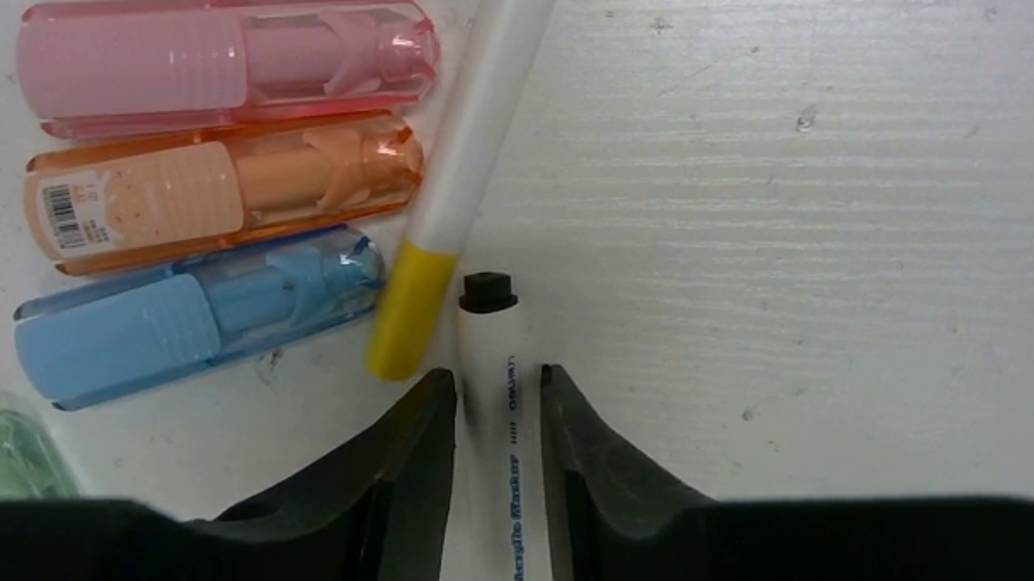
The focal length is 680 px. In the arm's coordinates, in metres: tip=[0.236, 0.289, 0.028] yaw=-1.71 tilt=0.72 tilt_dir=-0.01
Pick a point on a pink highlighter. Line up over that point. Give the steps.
Pink highlighter: pixel (106, 67)
Where the gripper would land: (497, 381)
Gap right in the image ~ -0.074 m
Gap up in the image ~ 0.067 m
Image right, in the arm's axes = (cos(yaw), sin(yaw)) = (cos(-1.71), sin(-1.71)) = (-0.139, -0.990)
Image up, in the arm's axes = (-sin(yaw), cos(yaw)) = (0.990, -0.139)
Move = gap right * image right + gap up * image up = -0.074 * (-0.139, -0.990) + 0.067 * (0.990, -0.139) = (0.077, 0.064) m
Target = tip + move = (0.236, 0.289) + (0.077, 0.064) = (0.313, 0.353) m
Length of the move = sqrt(0.077**2 + 0.064**2) = 0.100 m
Lined up before moving (within 0.02 m)? 0.100 >= 0.02, so no
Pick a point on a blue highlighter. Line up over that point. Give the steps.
Blue highlighter: pixel (99, 341)
Where the gripper would land: (497, 381)
Gap right in the image ~ -0.085 m
Gap up in the image ~ 0.011 m
Image right, in the arm's axes = (cos(yaw), sin(yaw)) = (cos(-1.71), sin(-1.71)) = (-0.139, -0.990)
Image up, in the arm's axes = (-sin(yaw), cos(yaw)) = (0.990, -0.139)
Move = gap right * image right + gap up * image up = -0.085 * (-0.139, -0.990) + 0.011 * (0.990, -0.139) = (0.023, 0.083) m
Target = tip + move = (0.236, 0.289) + (0.023, 0.083) = (0.259, 0.372) m
Length of the move = sqrt(0.023**2 + 0.083**2) = 0.086 m
Lined up before moving (within 0.02 m)? 0.086 >= 0.02, so no
